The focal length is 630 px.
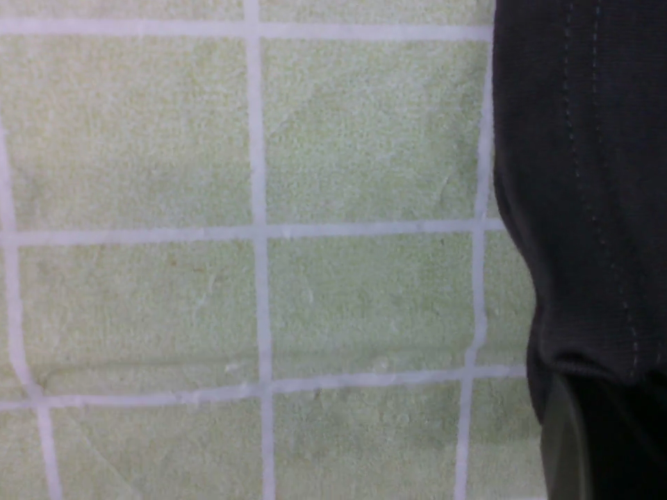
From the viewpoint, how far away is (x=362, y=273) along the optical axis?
0.137 metres

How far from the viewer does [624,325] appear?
4.53 inches

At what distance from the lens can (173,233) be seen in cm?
13.0

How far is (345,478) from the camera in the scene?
15.2cm

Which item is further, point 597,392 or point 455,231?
point 455,231

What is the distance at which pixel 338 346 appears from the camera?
0.142 metres

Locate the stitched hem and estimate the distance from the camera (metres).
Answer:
[585,173], 0.123 metres

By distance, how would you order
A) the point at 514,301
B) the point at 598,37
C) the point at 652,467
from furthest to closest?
the point at 514,301 → the point at 598,37 → the point at 652,467

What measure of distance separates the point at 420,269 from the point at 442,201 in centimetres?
1.6

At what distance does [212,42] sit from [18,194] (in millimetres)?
47

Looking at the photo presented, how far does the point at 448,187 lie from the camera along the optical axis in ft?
0.437

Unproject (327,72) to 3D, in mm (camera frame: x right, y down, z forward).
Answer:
(-1, -35, 124)

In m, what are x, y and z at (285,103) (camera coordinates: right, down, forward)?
(-0.009, -0.029, 0.124)

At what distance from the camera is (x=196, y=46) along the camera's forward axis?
119 millimetres

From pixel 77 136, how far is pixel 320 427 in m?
0.082

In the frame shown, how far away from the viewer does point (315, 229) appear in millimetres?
133

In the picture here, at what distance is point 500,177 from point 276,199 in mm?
47

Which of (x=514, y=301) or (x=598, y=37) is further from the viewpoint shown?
(x=514, y=301)
